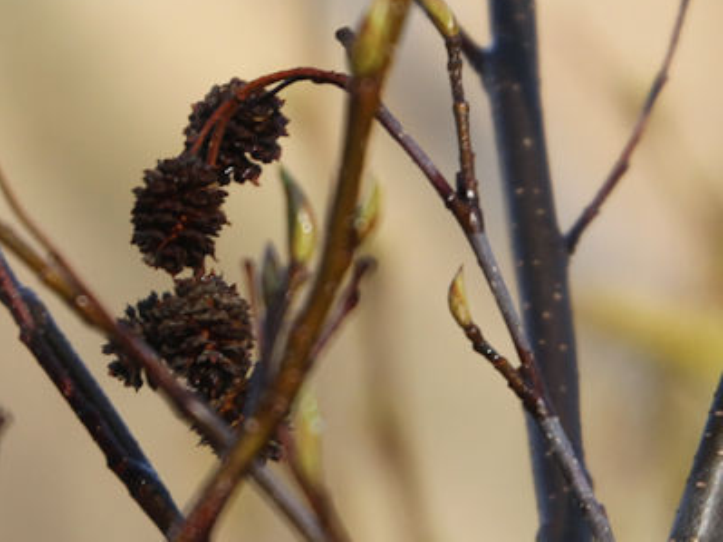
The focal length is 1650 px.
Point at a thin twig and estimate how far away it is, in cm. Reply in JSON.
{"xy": [490, 276], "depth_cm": 15.3}
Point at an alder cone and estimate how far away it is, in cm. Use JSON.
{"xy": [194, 339], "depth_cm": 14.5}
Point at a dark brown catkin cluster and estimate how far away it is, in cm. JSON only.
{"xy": [187, 243], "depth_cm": 15.3}
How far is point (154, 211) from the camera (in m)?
0.150
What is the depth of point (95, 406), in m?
0.153
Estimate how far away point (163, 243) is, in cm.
15.2
